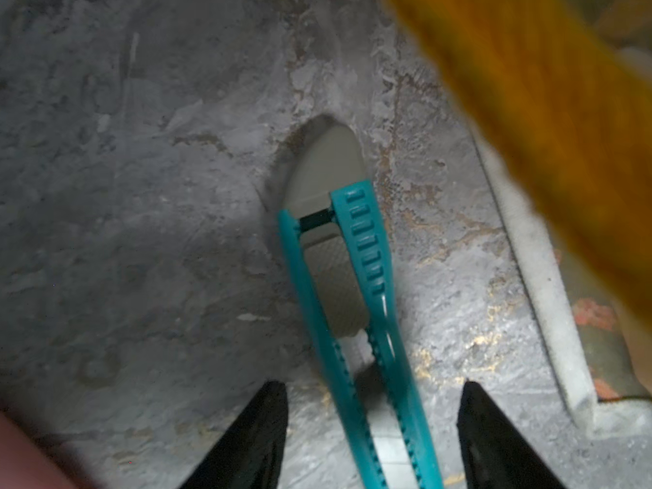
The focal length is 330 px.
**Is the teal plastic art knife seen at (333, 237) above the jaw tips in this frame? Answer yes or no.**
Yes.

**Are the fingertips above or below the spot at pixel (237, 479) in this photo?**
The fingertips appear above the spot at pixel (237, 479) in the photo.

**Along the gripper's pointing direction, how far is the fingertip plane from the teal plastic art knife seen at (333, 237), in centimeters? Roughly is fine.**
3 centimeters.

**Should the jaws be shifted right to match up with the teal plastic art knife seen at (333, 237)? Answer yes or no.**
No.

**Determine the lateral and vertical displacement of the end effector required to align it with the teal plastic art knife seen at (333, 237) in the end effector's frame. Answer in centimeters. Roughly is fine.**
Left by 1 centimeter / up by 4 centimeters.

